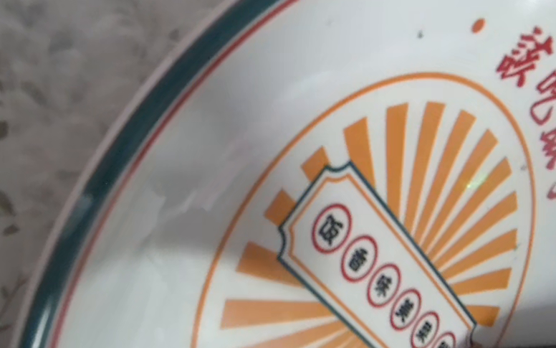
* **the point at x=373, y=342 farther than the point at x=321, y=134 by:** 29 millimetres
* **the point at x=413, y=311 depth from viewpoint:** 136 millimetres
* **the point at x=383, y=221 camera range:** 122 millimetres
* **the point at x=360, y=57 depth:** 100 millimetres
